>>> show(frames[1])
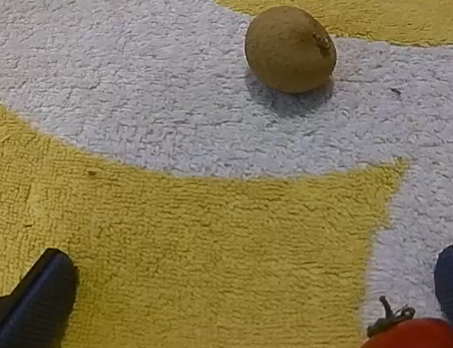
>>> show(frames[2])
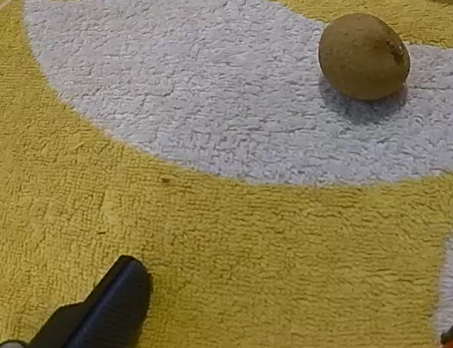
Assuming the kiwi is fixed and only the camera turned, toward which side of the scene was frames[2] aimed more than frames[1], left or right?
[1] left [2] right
1
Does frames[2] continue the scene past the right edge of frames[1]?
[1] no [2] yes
1
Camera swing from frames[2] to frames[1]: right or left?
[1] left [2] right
2
